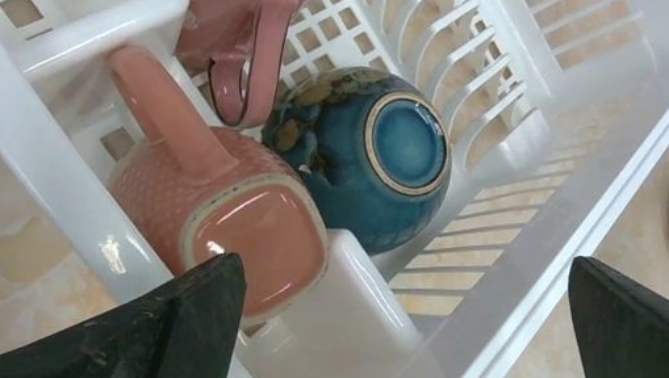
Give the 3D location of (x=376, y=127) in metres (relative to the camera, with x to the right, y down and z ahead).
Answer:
(0.024, -0.033, 0.312)

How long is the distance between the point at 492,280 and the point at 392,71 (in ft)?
0.614

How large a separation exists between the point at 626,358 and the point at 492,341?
0.143 meters

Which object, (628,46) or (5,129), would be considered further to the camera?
(628,46)

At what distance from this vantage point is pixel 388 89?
0.323 m

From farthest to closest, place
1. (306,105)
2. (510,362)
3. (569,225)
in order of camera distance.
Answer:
(306,105)
(569,225)
(510,362)

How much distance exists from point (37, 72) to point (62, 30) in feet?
0.063

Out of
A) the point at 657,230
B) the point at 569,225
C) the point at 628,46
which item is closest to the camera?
the point at 569,225

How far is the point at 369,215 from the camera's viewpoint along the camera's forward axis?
1.028ft

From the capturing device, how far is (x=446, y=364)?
24.4 centimetres

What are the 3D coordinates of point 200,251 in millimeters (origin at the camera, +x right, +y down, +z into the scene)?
(-42, 20, 189)

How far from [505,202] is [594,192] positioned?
6.7 centimetres

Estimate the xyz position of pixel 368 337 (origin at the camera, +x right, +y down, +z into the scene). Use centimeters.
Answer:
(1.7, 7.2, 27.5)

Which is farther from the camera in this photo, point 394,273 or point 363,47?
point 363,47

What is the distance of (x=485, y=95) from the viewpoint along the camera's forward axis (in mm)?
428

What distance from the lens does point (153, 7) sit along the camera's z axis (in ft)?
0.773

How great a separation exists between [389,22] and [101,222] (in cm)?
29.5

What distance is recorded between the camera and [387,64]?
0.411 m

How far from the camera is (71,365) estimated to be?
8.2cm

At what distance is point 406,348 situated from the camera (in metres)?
0.266

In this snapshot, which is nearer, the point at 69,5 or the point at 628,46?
the point at 69,5

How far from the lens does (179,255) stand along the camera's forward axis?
7.40 inches

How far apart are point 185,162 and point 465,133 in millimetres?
252
